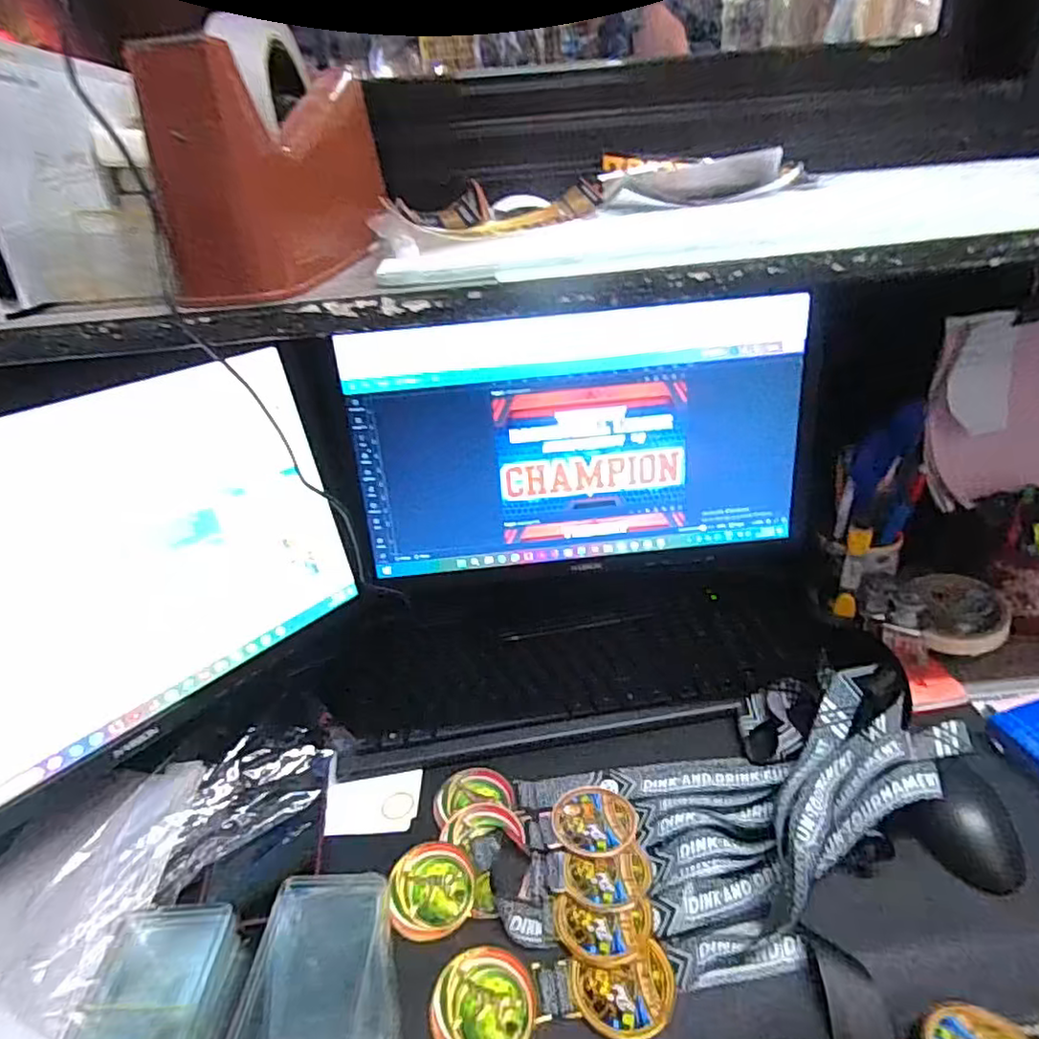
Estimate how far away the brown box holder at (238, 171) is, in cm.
34.6
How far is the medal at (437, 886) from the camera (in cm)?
44.0
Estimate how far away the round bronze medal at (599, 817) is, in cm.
47.8
